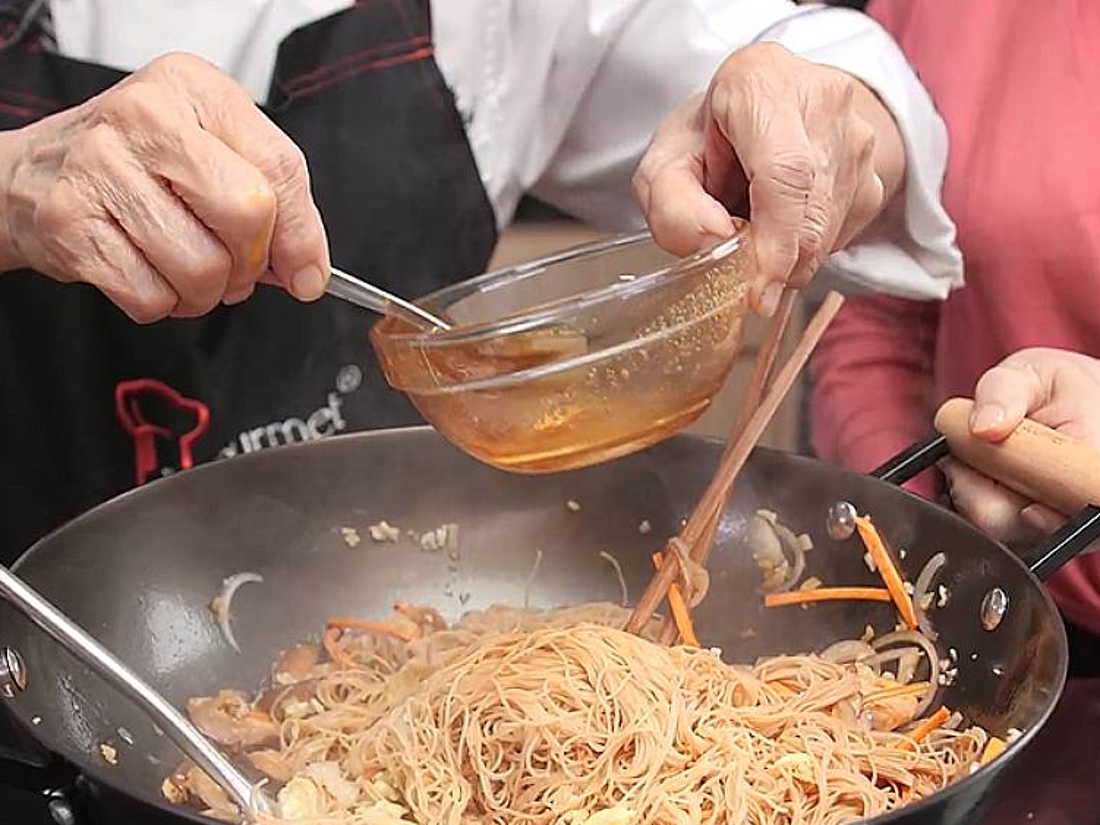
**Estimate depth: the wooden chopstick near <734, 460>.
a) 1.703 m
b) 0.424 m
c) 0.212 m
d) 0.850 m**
d

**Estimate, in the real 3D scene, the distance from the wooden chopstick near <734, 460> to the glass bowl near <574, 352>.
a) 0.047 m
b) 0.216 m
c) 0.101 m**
c

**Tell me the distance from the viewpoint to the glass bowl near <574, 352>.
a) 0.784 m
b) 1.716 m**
a

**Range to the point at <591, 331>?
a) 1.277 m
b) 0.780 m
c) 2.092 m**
b

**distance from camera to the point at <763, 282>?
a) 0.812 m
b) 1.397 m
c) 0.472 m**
a

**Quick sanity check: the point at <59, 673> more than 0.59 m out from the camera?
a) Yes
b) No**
a

